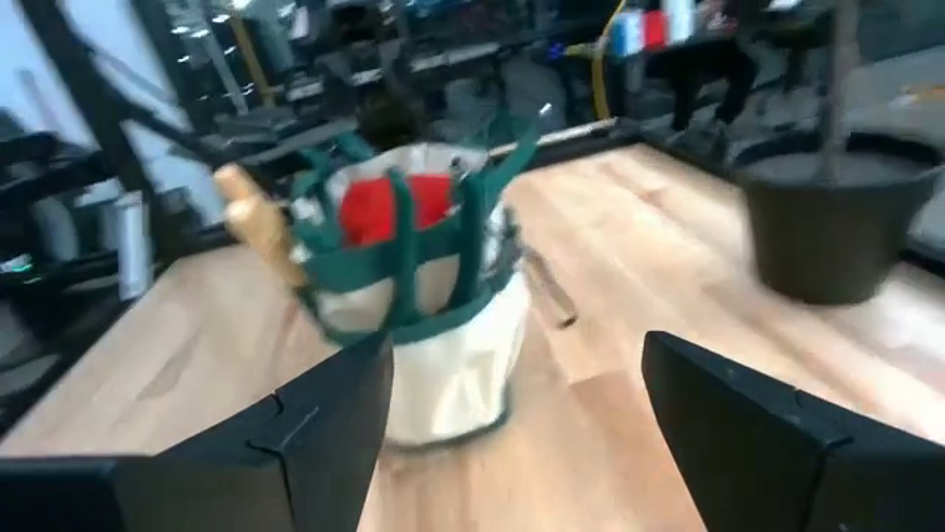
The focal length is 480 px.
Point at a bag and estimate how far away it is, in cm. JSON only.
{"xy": [428, 285], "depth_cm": 23.7}
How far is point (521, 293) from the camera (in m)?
0.271
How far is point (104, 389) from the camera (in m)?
0.434
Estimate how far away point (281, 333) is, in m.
0.460
